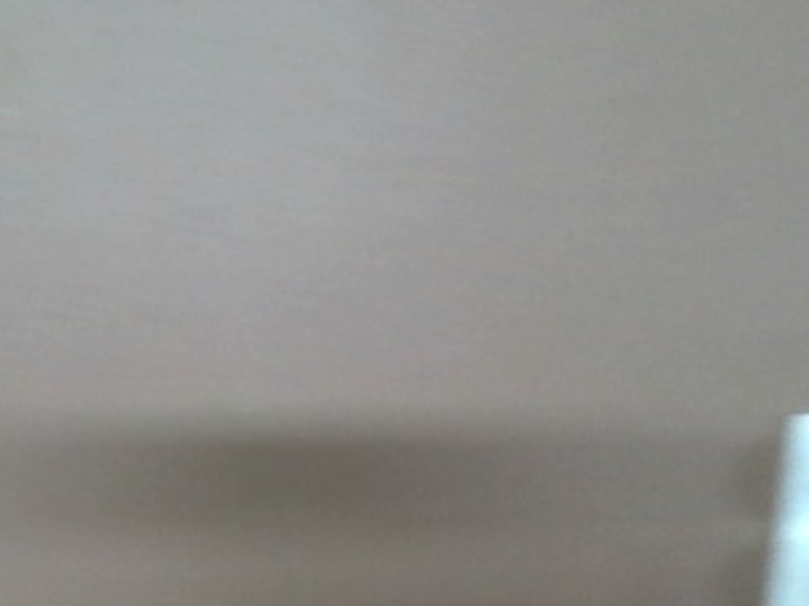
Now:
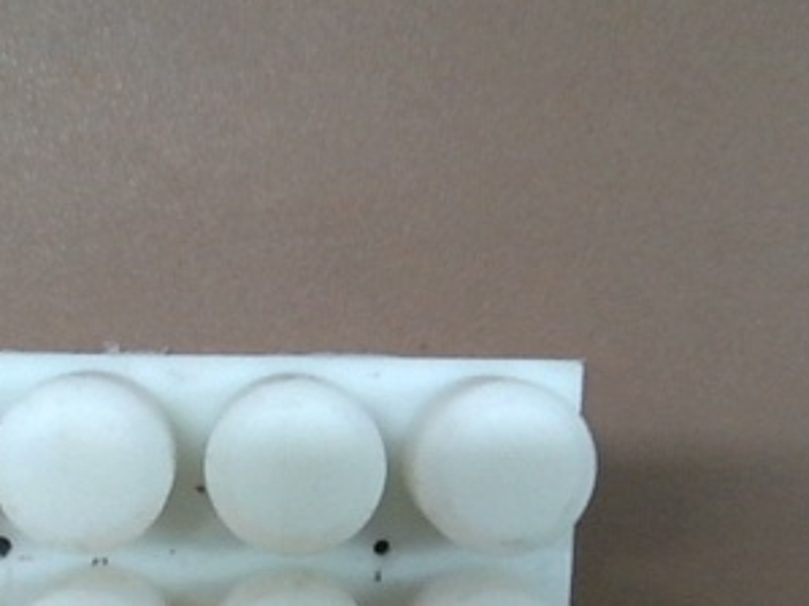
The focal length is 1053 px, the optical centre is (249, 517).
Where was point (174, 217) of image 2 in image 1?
out of view
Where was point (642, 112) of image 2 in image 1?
out of view
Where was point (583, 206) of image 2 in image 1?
out of view
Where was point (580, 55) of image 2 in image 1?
out of view
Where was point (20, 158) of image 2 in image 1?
out of view
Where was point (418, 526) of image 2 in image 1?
out of view
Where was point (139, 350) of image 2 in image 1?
out of view
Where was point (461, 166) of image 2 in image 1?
out of view
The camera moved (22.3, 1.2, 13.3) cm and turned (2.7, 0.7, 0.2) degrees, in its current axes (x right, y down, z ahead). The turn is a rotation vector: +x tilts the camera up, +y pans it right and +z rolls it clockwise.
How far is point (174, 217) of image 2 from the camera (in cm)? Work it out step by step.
In image 1: out of view, so can't triangulate
Depth ≈ 17.0 cm
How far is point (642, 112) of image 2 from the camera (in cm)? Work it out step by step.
In image 1: out of view, so can't triangulate
Depth ≈ 16.9 cm
